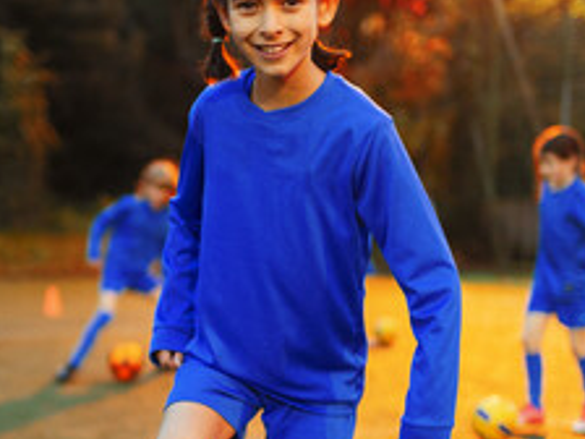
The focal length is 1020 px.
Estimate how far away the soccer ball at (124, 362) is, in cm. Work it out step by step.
Edges: (126, 342), (126, 383)
Actual span ~ 34.2 cm
Span in pixels = 383 - 342 = 41 px
Depth = focal length * actual span / span in pixels = 1020 * 34.2 / 41 = 850.8 cm
